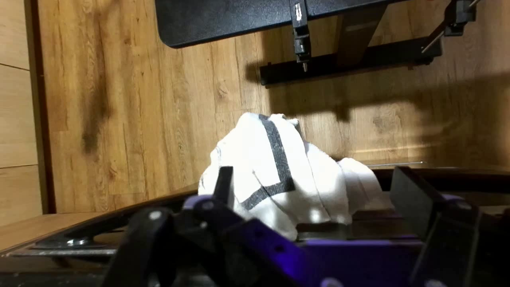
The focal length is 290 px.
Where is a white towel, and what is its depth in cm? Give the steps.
Pixel: (296, 187)
Edge pixels: (219, 141), (354, 211)
Apparent size = √((354 − 219)² + (211 − 141)²) = 152 px
Real size ≈ 15.7 cm
Distance from the camera = focal length × real size / apparent size = 290 × 15.7 / 152 = 30.0 cm
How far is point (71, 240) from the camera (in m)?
0.360
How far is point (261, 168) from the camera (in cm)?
27.9
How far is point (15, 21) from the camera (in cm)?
126.5
